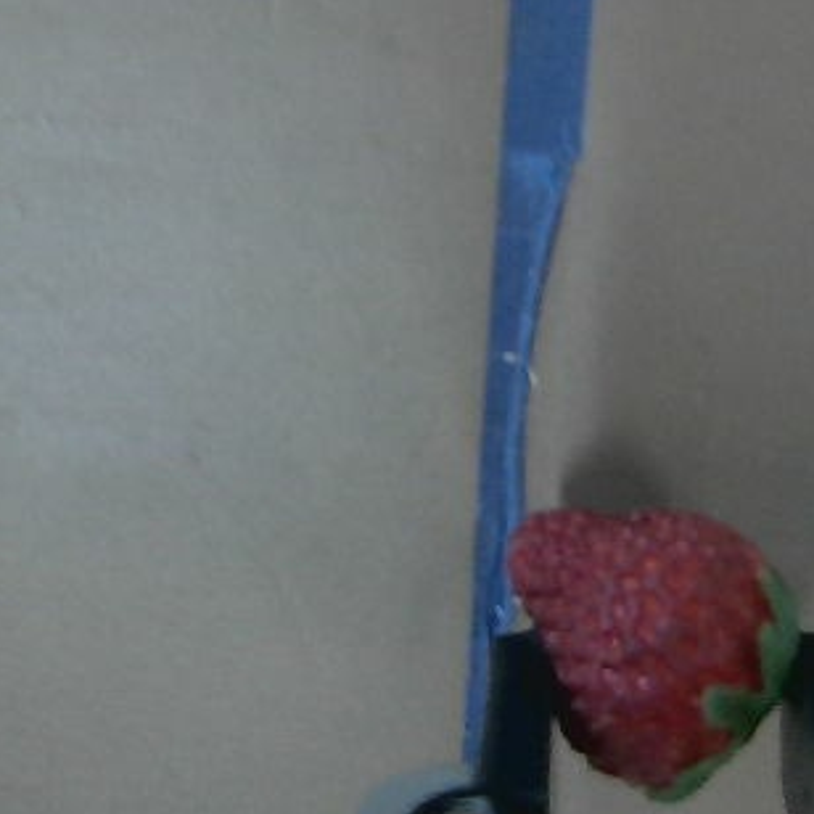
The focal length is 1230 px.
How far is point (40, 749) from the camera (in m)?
0.179
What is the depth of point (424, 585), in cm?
17.0
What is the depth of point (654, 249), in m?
0.156
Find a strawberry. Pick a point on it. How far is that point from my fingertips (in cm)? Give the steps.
Where the fingertips would meet: at (667, 713), depth ≈ 16.0 cm
Strawberry: at (662, 611), depth ≈ 13.9 cm
Forward = object depth - fingertip depth = 13.9 - 16.0 = -2.1 cm
Right of the fingertips ≈ -0.2 cm
Down from the fingertips ≈ -1.9 cm
Total distance = √(forward² + right² + down²) = √((-2.1)² + (-0.2)² + (-1.9)²) = 2.8 cm
